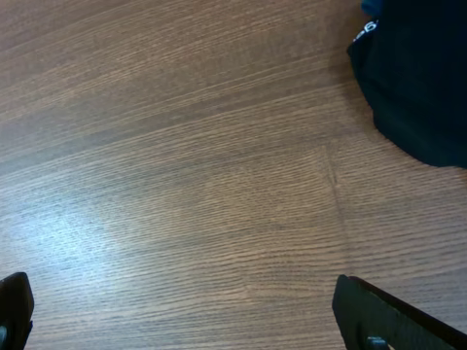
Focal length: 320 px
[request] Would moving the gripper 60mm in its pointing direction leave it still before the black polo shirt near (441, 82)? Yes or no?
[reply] yes
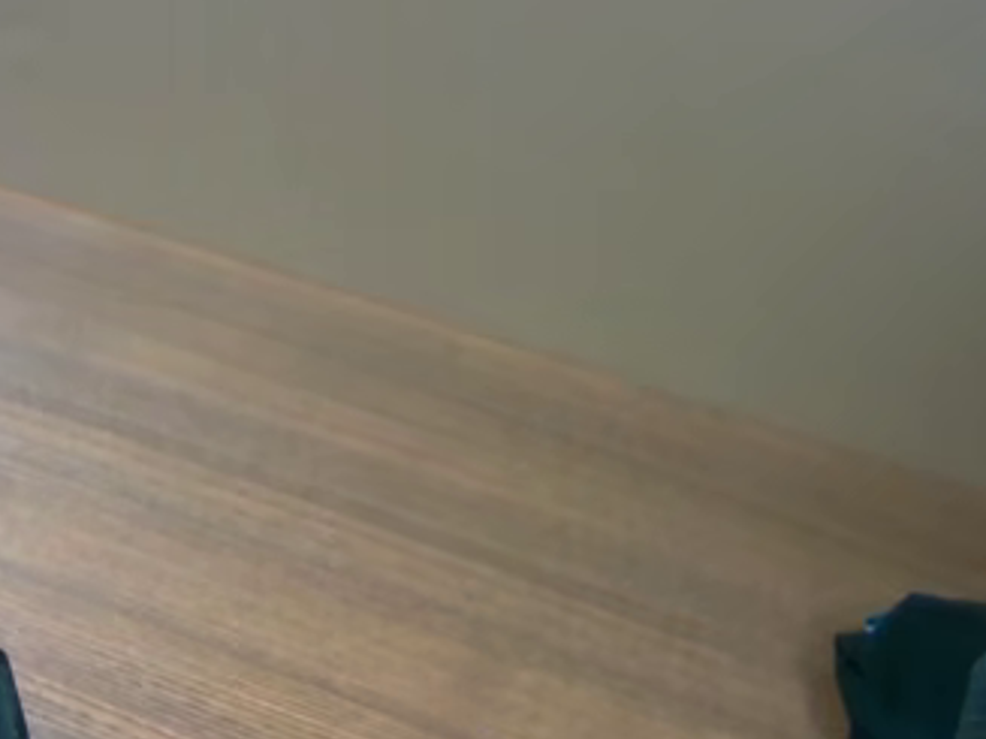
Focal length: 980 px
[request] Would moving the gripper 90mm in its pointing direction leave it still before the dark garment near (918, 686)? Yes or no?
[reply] yes
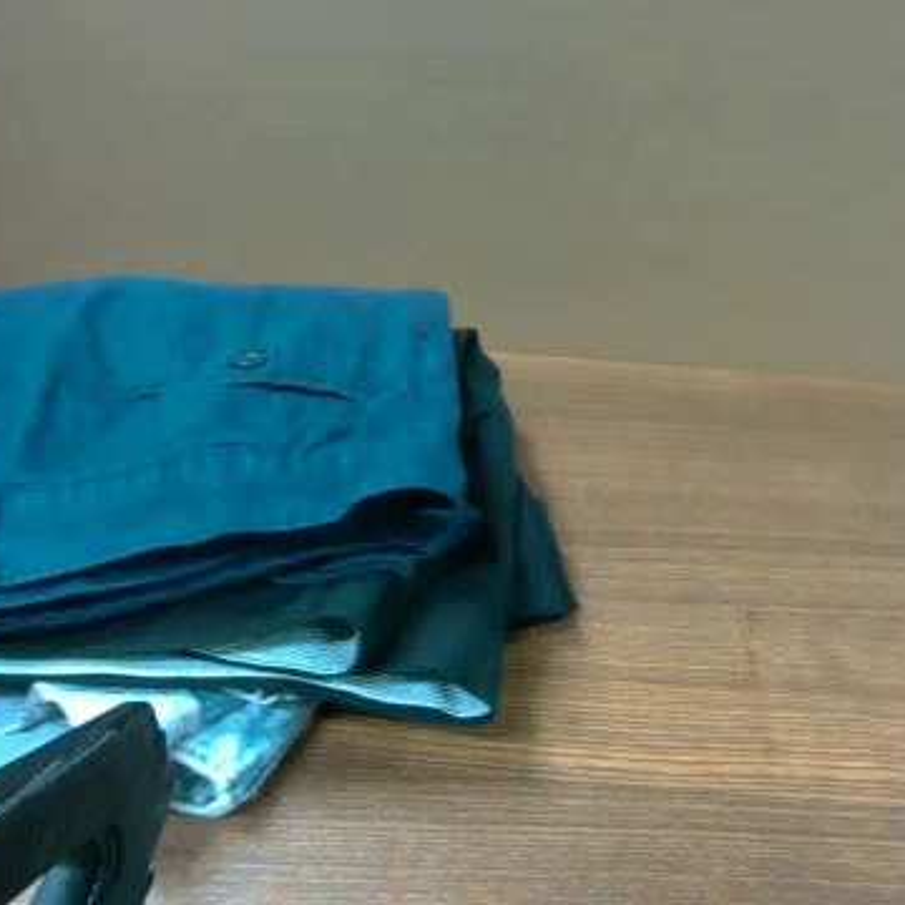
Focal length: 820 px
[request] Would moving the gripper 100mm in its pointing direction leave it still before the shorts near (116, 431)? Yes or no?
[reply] yes
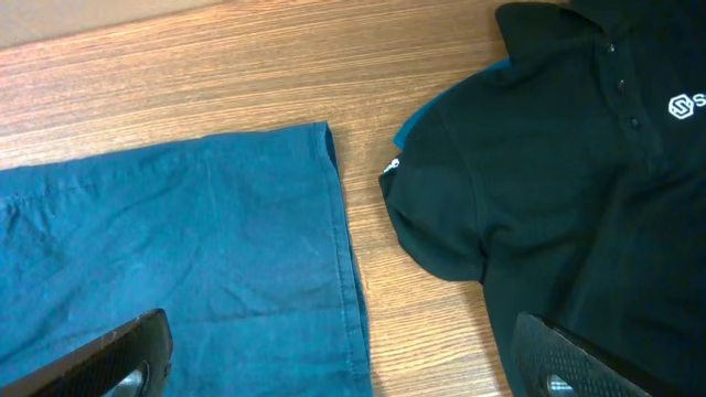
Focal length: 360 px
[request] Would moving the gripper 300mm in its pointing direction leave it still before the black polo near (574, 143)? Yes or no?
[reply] no
